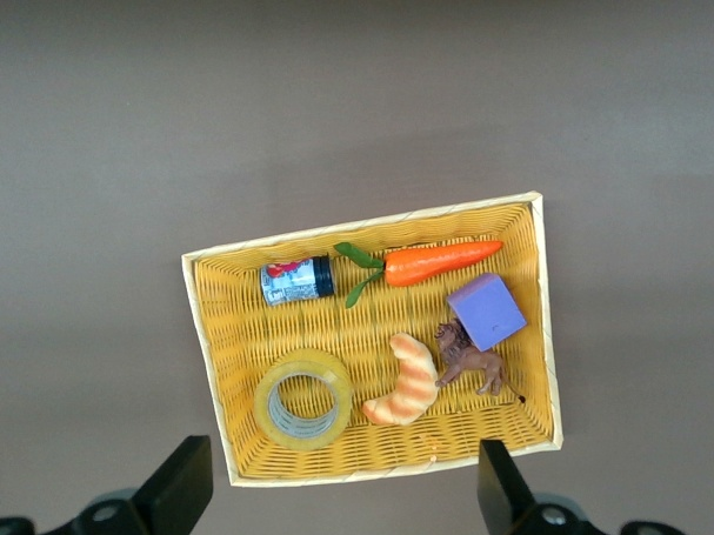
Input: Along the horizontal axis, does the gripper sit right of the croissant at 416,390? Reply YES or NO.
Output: NO
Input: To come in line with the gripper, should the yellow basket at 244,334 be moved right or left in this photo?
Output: right
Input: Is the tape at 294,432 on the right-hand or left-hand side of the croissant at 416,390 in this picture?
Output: left
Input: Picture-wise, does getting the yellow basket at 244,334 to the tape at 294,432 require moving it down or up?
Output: down
